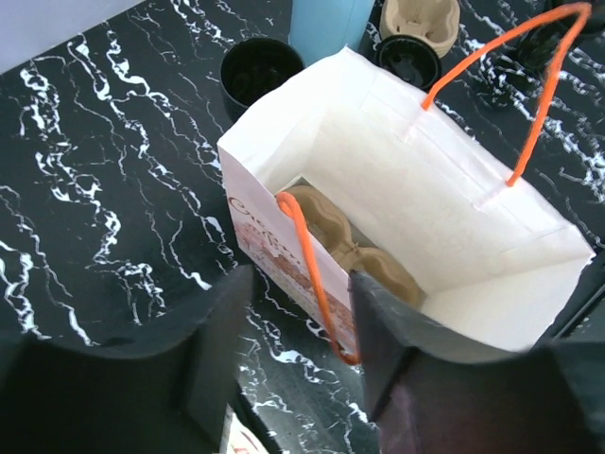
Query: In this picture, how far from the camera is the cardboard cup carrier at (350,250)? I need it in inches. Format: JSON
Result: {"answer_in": 16.7}
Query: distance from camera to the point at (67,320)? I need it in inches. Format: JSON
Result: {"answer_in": 16.8}
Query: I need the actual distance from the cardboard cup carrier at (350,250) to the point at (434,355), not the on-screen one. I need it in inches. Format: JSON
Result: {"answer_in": 14.3}
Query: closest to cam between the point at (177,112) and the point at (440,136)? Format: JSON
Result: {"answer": "point at (440,136)"}
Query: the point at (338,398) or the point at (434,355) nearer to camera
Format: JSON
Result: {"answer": "point at (434,355)"}
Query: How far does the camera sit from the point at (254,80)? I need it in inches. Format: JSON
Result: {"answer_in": 17.1}
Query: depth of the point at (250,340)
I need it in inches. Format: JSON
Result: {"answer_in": 17.5}
